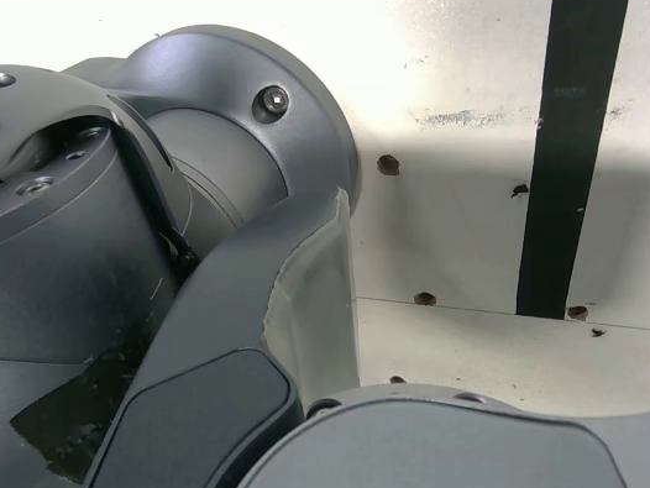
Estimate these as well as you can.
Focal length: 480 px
Question: Find the distance between the spot at (61, 283) and the camera. In inches, please. Digits only.
Answer: 3.7

Question: Depth reading at the spot at (422, 10)? In inches, please. Digits only.
Answer: 5.8

Question: Can you tell how far the spot at (151, 66) is from the camera? In inches, please. Digits only.
Answer: 6.7

Question: What is the distance between the camera and the spot at (229, 43)? In inches, please. Digits only.
Answer: 6.4

Question: Checking: how far is the spot at (578, 127) from my camera right now? In inches, please. Digits only.
Answer: 6.1

Question: In this picture, how far from the camera is the spot at (208, 62)? In inches, please. Digits only.
Answer: 6.5

Question: Tell me how far into the scene the spot at (208, 475) sits, measured from the camera. In inches, please. Digits only.
Answer: 2.4

